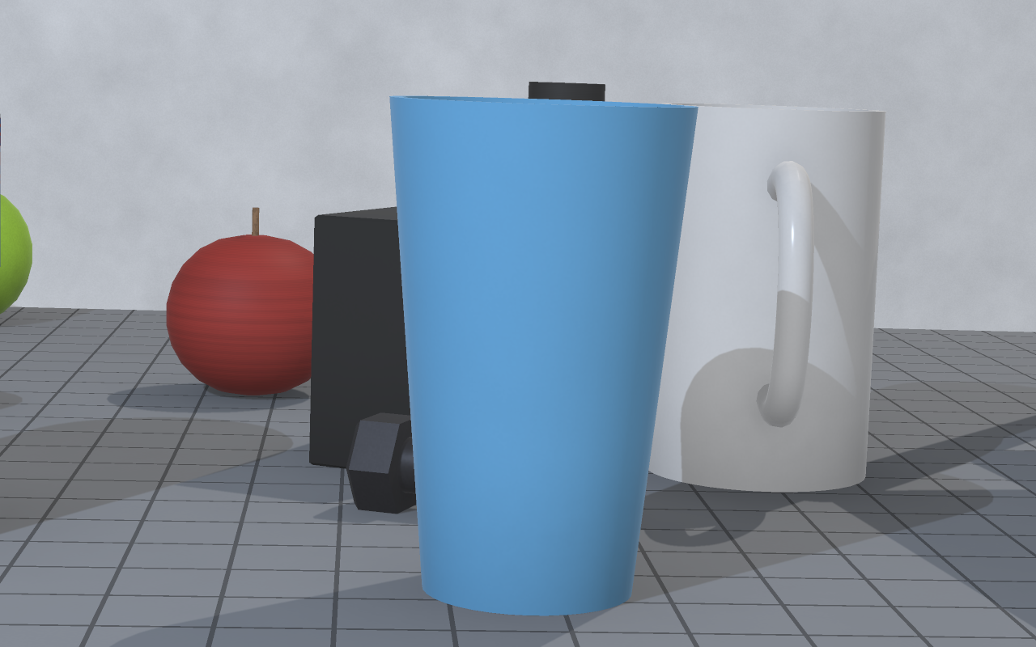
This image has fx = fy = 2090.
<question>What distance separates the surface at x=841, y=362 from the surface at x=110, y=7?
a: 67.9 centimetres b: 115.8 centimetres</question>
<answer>a</answer>
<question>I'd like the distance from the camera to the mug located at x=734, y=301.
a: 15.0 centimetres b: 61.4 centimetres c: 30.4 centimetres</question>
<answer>b</answer>
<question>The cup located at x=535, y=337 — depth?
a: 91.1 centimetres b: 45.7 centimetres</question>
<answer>b</answer>
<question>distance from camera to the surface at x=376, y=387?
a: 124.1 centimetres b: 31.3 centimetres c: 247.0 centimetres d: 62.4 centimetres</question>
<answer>d</answer>
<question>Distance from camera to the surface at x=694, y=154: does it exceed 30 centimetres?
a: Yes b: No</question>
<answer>a</answer>
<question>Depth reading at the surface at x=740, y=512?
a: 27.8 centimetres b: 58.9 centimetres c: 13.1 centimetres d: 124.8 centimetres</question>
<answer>b</answer>
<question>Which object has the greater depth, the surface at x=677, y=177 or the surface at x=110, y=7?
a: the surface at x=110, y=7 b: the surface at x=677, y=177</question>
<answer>a</answer>
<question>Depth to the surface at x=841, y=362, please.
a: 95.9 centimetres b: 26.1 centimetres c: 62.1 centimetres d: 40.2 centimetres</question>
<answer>c</answer>
